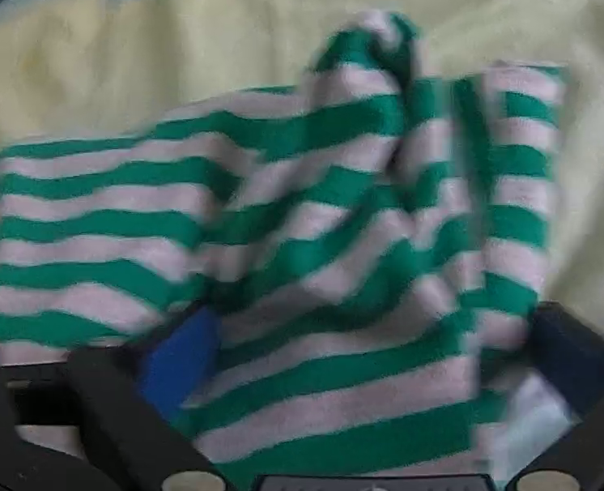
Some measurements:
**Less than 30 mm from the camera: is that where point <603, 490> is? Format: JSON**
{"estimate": false}

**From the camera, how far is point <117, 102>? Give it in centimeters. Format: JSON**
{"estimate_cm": 29.4}

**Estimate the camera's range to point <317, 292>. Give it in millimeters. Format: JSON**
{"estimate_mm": 136}

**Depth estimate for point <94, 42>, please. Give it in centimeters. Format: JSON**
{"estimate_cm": 33.3}

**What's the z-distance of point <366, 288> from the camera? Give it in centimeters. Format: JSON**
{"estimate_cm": 13.3}

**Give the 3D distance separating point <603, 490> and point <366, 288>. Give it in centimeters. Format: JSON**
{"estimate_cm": 7.7}

